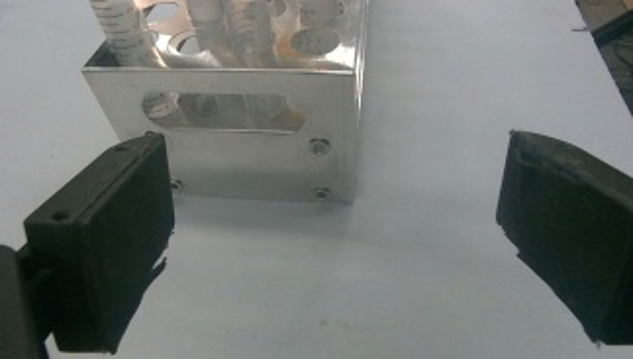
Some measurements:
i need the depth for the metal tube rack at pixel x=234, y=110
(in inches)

6.5 inches

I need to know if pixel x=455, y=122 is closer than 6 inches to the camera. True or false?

false

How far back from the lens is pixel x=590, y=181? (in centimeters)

7.6 centimeters

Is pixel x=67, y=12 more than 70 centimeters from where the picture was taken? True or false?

false

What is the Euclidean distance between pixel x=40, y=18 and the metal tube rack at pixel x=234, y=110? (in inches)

11.0 inches

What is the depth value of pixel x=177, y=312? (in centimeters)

16.8 centimeters

